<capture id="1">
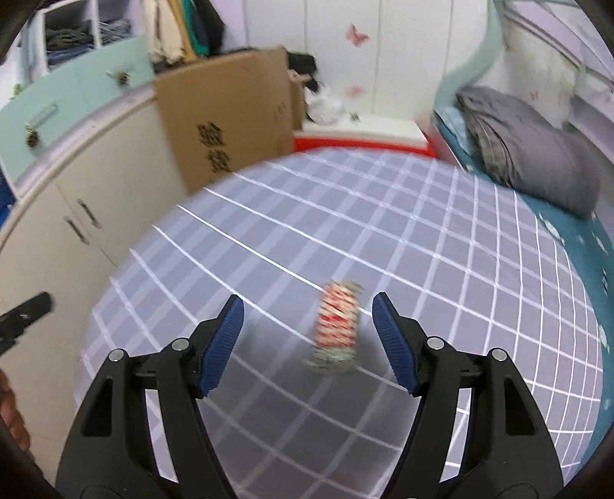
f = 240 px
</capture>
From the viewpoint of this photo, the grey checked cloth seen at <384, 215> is 221 mm away.
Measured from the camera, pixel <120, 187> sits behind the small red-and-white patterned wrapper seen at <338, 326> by 482 mm.
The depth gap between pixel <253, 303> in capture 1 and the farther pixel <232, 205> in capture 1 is 75 mm.
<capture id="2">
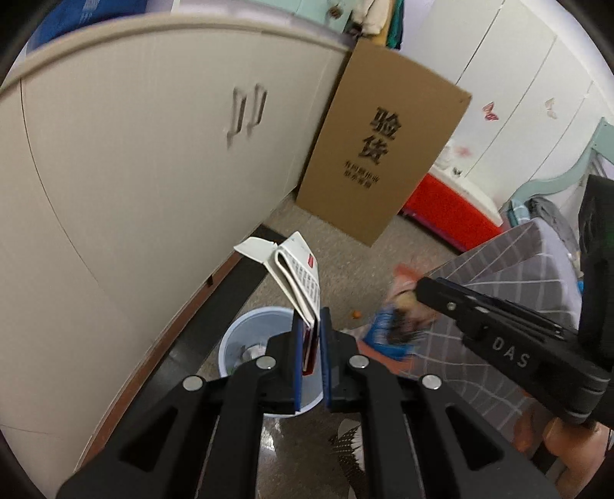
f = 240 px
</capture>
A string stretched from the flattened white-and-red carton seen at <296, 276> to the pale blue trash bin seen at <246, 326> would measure 463 mm.
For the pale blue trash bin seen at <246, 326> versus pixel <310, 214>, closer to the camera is the pale blue trash bin seen at <246, 326>.
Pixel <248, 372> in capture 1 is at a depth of 130 mm.
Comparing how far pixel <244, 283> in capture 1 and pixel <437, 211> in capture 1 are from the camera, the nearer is pixel <244, 283> in capture 1.
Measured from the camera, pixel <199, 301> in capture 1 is 166 mm away.
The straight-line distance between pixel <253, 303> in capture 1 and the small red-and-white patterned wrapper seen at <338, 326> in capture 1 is 65 mm.
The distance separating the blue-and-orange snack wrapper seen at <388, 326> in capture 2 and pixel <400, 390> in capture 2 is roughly 122 mm.
